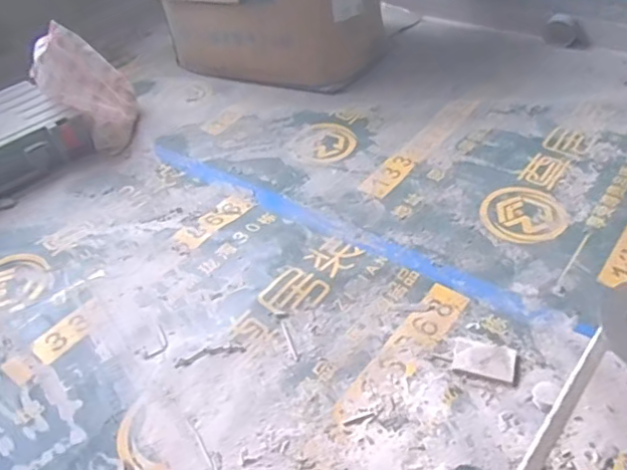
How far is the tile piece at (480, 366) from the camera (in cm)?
86.5
